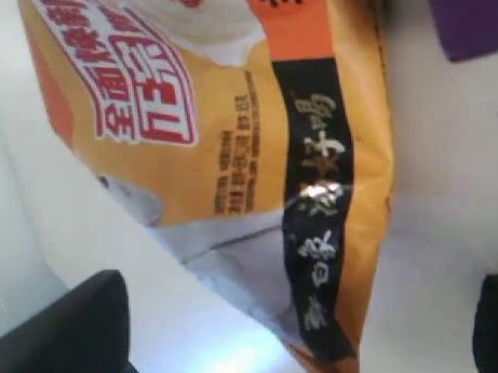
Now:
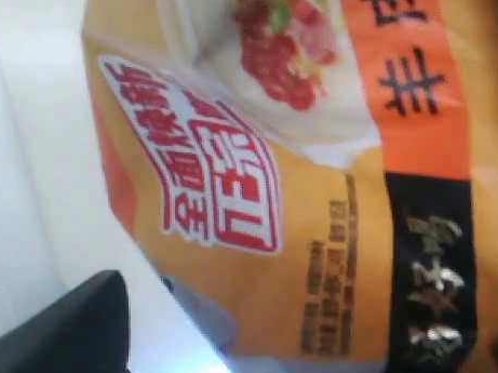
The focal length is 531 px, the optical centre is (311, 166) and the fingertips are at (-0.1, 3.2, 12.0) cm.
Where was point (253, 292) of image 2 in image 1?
[172, 178]
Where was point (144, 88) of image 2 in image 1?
[67, 9]
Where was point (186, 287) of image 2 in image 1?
[118, 180]
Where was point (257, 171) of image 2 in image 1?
[173, 78]
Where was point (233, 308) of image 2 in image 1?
[159, 190]
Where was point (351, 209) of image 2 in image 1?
[252, 101]
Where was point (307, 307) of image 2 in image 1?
[219, 180]
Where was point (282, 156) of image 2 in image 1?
[191, 61]
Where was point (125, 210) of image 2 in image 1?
[64, 126]
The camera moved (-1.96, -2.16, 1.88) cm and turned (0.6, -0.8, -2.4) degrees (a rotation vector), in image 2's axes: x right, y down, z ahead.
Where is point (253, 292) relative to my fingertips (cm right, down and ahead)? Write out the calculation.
In image 1: (172, 178)
Lens distortion: small
With the camera's turn undone = (172, 178) rotated by (-0.6, 0.8, 2.4) degrees = (179, 178)
Shift in y = 178 - 292 = -114 px
Pixels from centre = 178 - 166 = 12 px
Depth = (focal length * move down - pixels from centre * move ahead) / shift = (531 * (-2.16) - 12 * 1.88) / (-114) = (-1146.96 - 22.56) / (-114) = -1169.52 / (-114) = 10.3 cm
Right of the camera = (x - centre x) * depth / focal length = (253 - 311) * 10.3 / 531 = -1.1 cm
Down from the camera = (y - centre y) * depth / focal length = (292 - 166) * 10.3 / 531 = 2.4 cm
Offset = (right, down, depth) - fingertips = (-1.1, 2.4, 10.3) - (-0.1, 3.2, 12.0) = (-1.0, -0.8, -1.7) cm
If I closed now, would that point be between the fingertips? maybe
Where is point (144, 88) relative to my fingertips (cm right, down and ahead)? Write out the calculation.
In image 1: (67, 9)
Lens distortion: small
With the camera's turn undone = (67, 9) rotated by (-0.6, 0.8, 2.4) degrees = (83, 6)
Shift in y = 6 - 88 = -82 px
Pixels from centre = 6 - 166 = -160 px
Depth = (focal length * move down - pixels from centre * move ahead) / shift = (531 * (-2.16) - (-160) * 1.88) / (-82) = (-1146.96 - (-300.8)) / (-82) = -846.16 / (-82) = 10.3 cm
Right of the camera = (x - centre x) * depth / focal length = (144 - 311) * 10.3 / 531 = -3.2 cm
Down from the camera = (y - centre y) * depth / focal length = (88 - 166) * 10.3 / 531 = -1.5 cm
Offset = (right, down, depth) - fingertips = (-3.2, -1.5, 10.3) - (-0.1, 3.2, 12.0) = (-3.1, -4.7, -1.7) cm
If I closed now, would that point be between the fingertips? no
